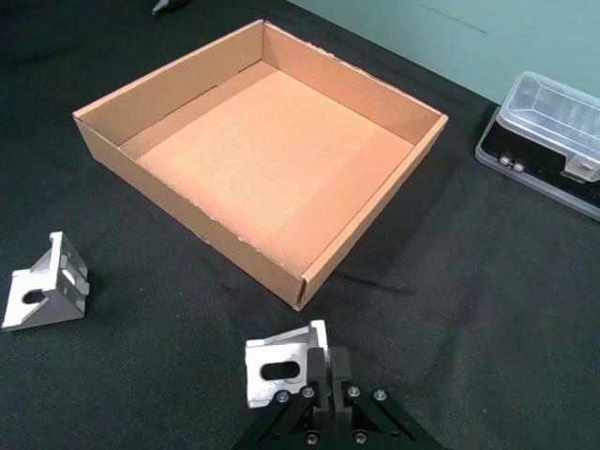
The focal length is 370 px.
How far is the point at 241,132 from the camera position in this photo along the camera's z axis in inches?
12.38

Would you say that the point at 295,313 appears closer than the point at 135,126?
Yes

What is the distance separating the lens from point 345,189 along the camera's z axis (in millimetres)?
293

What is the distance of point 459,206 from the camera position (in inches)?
11.85

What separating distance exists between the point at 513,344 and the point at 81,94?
0.390 meters

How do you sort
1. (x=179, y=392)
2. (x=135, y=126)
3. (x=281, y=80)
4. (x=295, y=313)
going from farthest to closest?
(x=281, y=80) → (x=135, y=126) → (x=295, y=313) → (x=179, y=392)

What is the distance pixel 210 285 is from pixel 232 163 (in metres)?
0.106

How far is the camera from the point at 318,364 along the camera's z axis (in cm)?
14.3

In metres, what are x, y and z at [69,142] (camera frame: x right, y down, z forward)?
(-0.179, -0.065, 0.286)

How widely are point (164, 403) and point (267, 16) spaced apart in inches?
16.60

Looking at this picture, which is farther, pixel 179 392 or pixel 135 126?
pixel 135 126

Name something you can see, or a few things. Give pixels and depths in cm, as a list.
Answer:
- box [188, 216]: 23.7 cm

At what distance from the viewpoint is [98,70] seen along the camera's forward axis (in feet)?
1.119

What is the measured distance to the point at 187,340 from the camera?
0.210 meters

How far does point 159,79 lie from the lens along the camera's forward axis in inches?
11.40

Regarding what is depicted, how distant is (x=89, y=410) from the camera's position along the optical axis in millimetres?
185

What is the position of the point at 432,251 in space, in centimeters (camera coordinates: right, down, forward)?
(9.8, 1.9, 27.1)

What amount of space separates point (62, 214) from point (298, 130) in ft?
0.634
